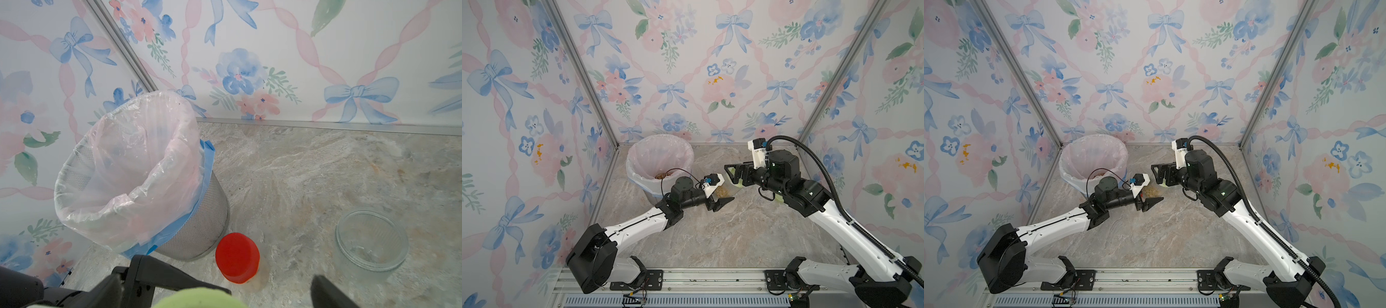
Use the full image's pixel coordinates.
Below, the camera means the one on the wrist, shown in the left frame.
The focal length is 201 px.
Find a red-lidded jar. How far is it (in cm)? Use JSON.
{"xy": [237, 256], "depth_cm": 32.1}
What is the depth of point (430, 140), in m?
0.431
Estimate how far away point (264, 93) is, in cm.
60.9
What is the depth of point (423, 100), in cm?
43.4
